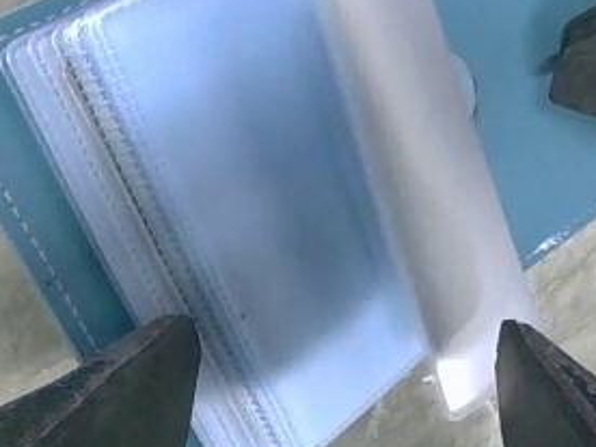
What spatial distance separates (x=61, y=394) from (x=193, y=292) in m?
0.055

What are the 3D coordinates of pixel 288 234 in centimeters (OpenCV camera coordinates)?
(-0.1, 0.2, 16.2)

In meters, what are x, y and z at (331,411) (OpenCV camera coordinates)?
(0.007, 0.039, 0.175)

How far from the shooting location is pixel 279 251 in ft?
0.529

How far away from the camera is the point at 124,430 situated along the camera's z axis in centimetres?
11.5

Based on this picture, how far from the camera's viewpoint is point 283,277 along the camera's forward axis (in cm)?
16.3

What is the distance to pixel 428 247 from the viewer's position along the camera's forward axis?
168 mm

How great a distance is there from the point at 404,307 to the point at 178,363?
0.188ft

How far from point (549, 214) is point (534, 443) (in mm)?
106

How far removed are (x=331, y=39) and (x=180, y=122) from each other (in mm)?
32

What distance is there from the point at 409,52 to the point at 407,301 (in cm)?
5.3

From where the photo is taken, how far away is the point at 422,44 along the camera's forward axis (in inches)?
6.29

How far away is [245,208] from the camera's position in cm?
15.6

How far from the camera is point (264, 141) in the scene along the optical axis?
0.155 metres

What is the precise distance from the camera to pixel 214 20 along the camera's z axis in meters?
0.146

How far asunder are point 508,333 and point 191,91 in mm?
67

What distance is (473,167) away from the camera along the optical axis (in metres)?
0.171

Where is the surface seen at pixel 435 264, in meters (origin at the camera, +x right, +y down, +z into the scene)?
(0.028, 0.008, 0.169)
